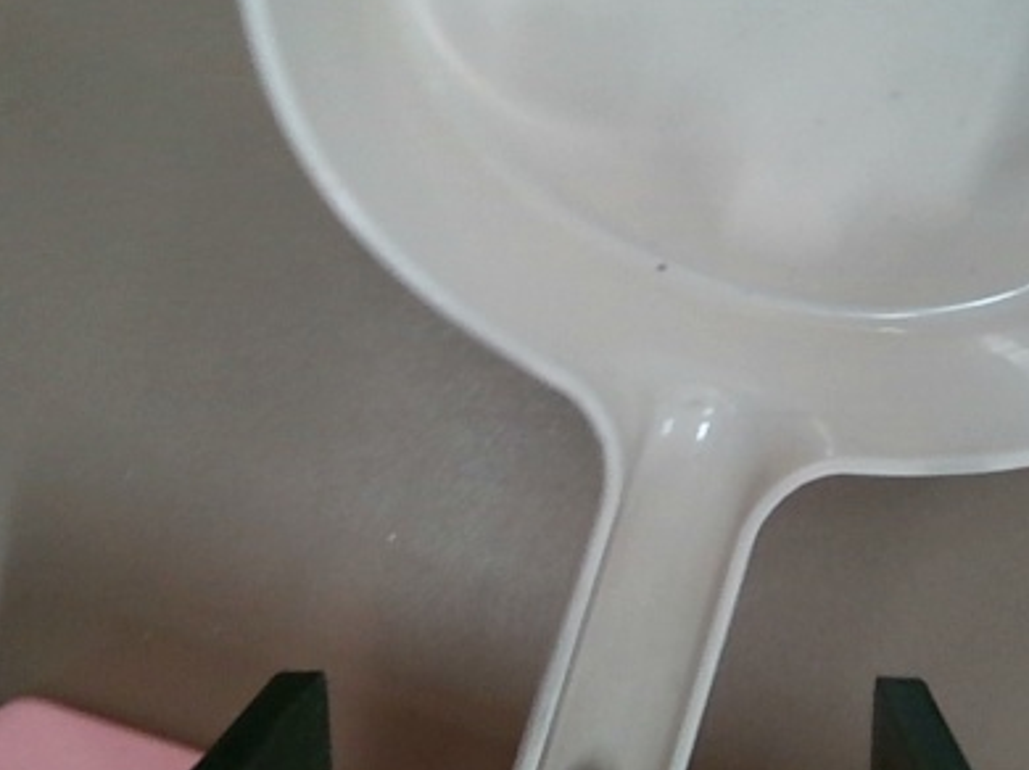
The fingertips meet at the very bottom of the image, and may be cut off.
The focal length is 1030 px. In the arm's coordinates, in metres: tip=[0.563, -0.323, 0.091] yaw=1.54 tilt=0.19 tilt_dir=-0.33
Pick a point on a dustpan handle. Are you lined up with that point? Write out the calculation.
Dustpan handle: at (650, 586)
Spot straight below the gripper: (617, 640)
Error right in the image ≈ 0.006 m
Error up in the image ≈ 0.010 m
Image right, in the arm's axes = (cos(yaw), sin(yaw)) = (cos(1.54), sin(1.54)) = (0.031, 1.000)
Image up, in the arm's axes = (-sin(yaw), cos(yaw)) = (-1.000, 0.031)
Move = error right × image right + error up × image up = 0.006 × (0.031, 1.000) + 0.010 × (-1.000, 0.031) = (-0.010, 0.006) m
Goal = tip + move = (0.563, -0.323) + (-0.010, 0.006) = (0.553, -0.317) m
Length of the move = √((-0.010)² + 0.006²) = 0.012 m
Lined up (within 0.02 m)? 0.012 < 0.02, so yes
